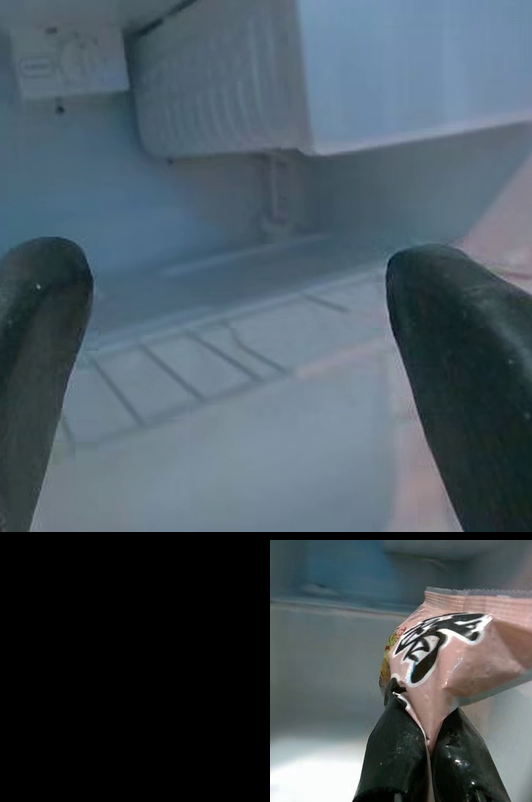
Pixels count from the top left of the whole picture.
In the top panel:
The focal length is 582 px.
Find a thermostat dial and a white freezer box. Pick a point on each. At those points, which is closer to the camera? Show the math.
Thermostat dial: pixel (69, 62), depth: about 42.5 cm
White freezer box: pixel (361, 36), depth: about 28.8 cm
Depths: 28.8 < 42.5
Closer: white freezer box
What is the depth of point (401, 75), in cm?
30.2
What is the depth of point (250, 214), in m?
0.540
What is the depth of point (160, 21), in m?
0.407
